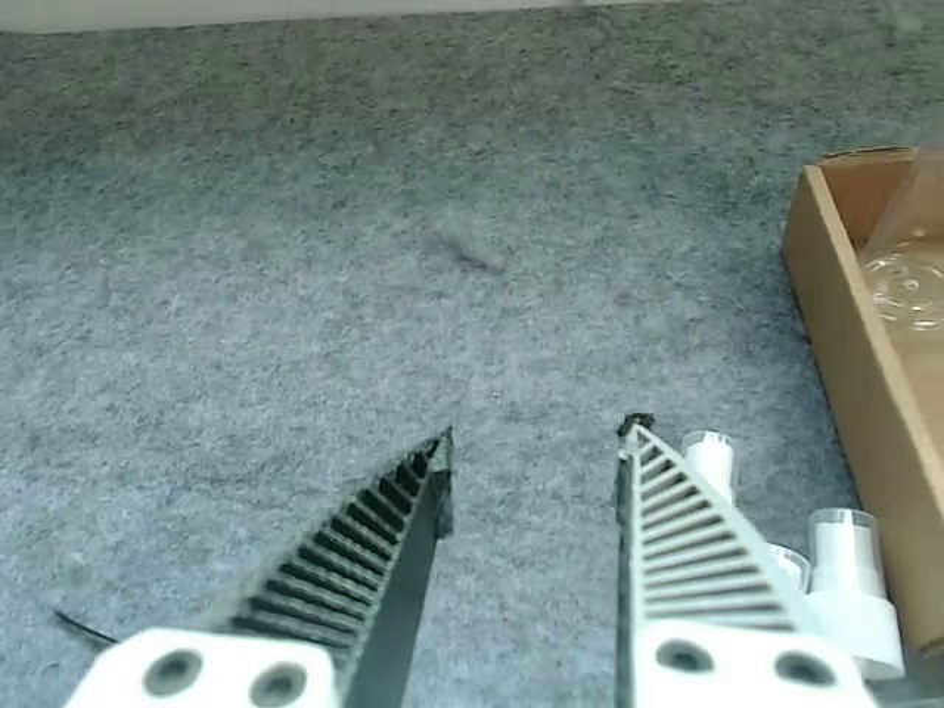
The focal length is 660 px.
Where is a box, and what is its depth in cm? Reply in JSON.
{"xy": [882, 376], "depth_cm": 18.4}
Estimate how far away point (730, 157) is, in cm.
29.3
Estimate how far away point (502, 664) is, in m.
0.192
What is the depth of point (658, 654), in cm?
7.5
